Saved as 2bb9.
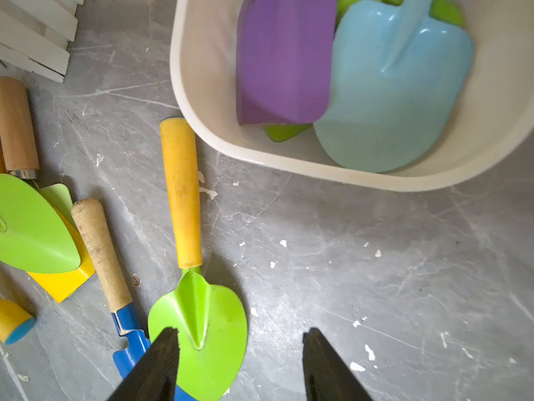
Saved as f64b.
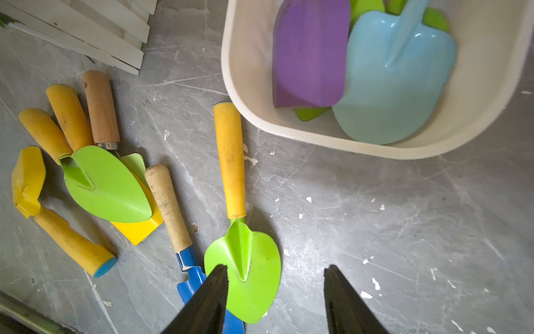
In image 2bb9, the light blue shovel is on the right.
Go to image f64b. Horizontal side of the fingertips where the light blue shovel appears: right
